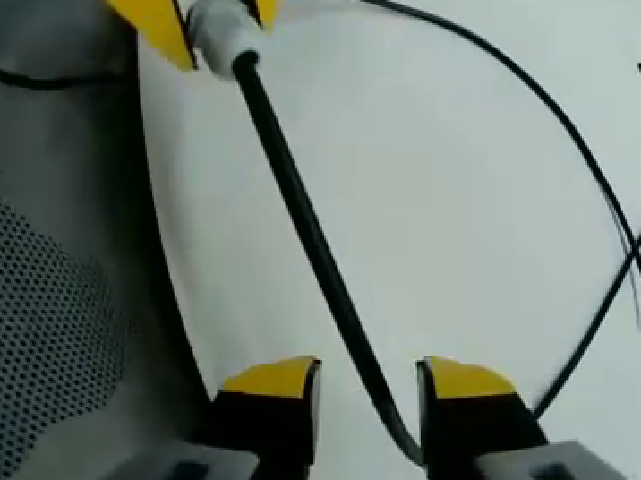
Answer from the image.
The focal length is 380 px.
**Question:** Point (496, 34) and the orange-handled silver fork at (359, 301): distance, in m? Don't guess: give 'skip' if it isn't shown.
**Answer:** skip

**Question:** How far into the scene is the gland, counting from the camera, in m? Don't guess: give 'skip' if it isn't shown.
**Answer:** Approx. 0.094 meters.

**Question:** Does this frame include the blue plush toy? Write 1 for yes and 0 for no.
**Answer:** 0

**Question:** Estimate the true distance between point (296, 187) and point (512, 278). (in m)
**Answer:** Approx. 0.177 meters.

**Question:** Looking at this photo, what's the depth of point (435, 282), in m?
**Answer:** Approx. 0.205 meters.

